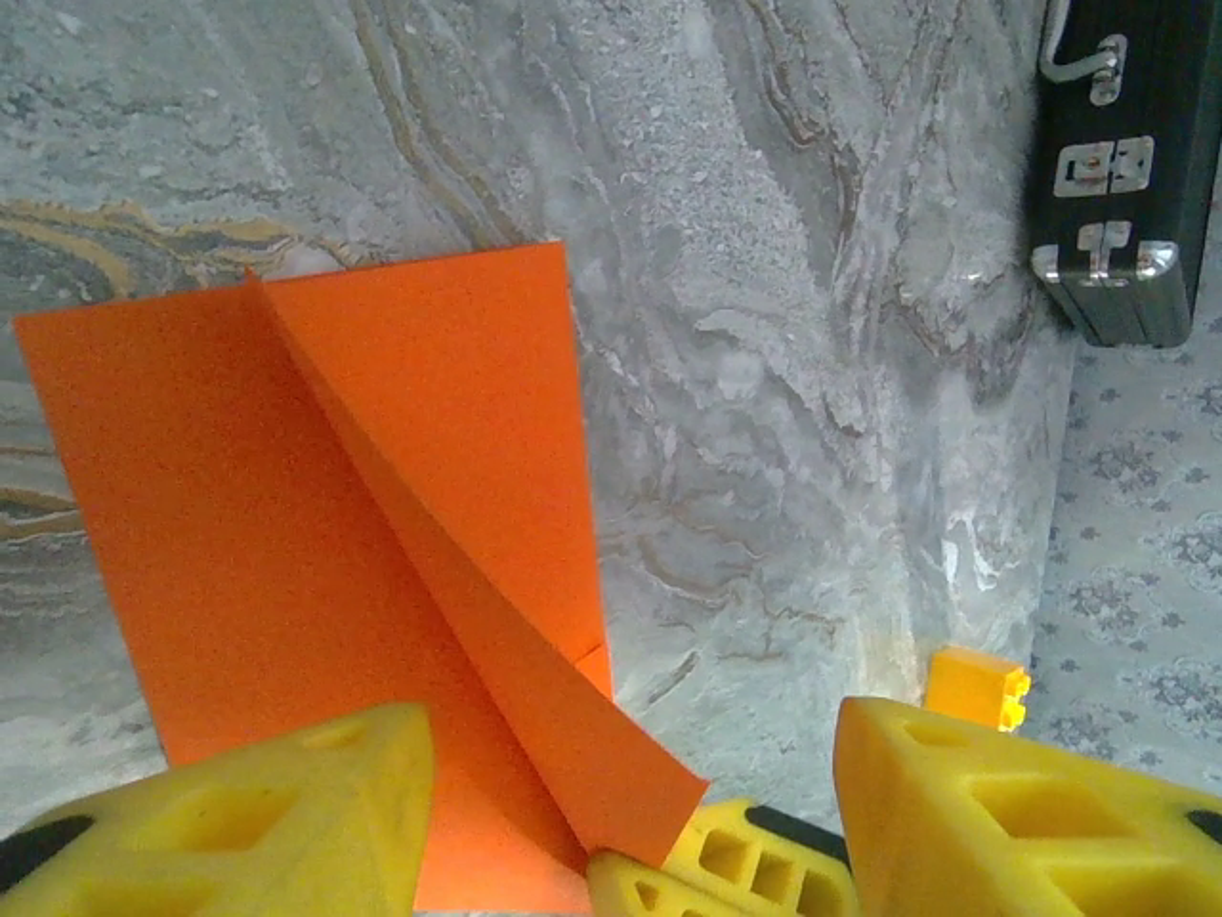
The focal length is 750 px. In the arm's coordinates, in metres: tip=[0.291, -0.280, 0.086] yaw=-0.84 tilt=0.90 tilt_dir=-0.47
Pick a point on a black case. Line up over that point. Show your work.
Black case: pixel (1131, 132)
Going straight down, the gripper lands at: (348, 612)
Error right in the picture ≈ 0.398 m
Error up in the picture ≈ 0.151 m
Picture right, in the arm's axes = (cos(yaw), sin(yaw)) = (cos(-0.84), sin(-0.84)) = (0.667, -0.745)
Picture up, in the arm's axes = (-sin(yaw), cos(yaw)) = (0.745, 0.667)
Move = error right * picture right + error up * picture up = 0.398 * (0.667, -0.745) + 0.151 * (0.745, 0.667) = (0.378, -0.196) m
Target = tip + move = (0.291, -0.280) + (0.378, -0.196) = (0.669, -0.476) m
Length of the move = sqrt(0.378^2 + (-0.196)^2) = 0.426 m
Lined up already (within 0.02 m)? 0.426 >= 0.02, so no
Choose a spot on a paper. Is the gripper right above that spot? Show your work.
Paper: pixel (329, 476)
Going straight down, the gripper lands at: (348, 612)
Error right in the picture ≈ -0.002 m
Error up in the picture ≈ 0.026 m
Picture right, in the arm's axes = (cos(yaw), sin(yaw)) = (cos(-0.84), sin(-0.84)) = (0.667, -0.745)
Picture up, in the arm's axes = (-sin(yaw), cos(yaw)) = (0.745, 0.667)
Move = error right * picture right + error up * picture up = -0.002 * (0.667, -0.745) + 0.026 * (0.745, 0.667) = (0.018, 0.019) m
Target = tip + move = (0.291, -0.280) + (0.018, 0.019) = (0.309, -0.261) m
Length of the move = sqrt(0.018^2 + 0.019^2) = 0.026 m
Lined up (within 0.02 m)? 0.026 >= 0.02, so no
